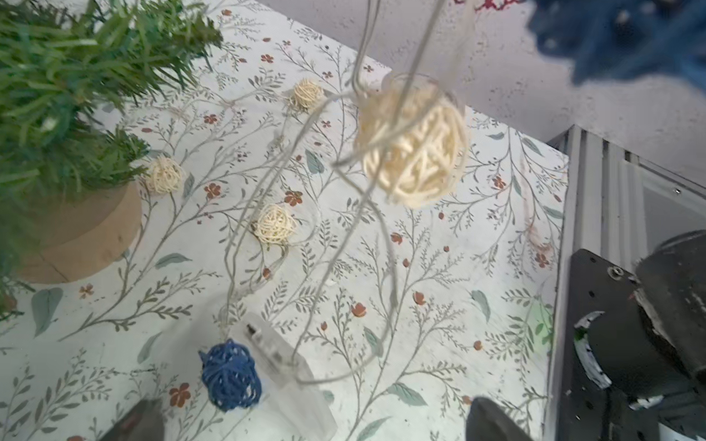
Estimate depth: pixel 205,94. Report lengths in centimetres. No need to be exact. ~39cm
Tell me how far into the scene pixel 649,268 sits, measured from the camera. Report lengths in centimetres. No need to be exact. ~27cm
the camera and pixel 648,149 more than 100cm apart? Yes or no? No
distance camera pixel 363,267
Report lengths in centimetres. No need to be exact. ~33cm
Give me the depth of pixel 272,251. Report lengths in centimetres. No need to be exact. ~32cm
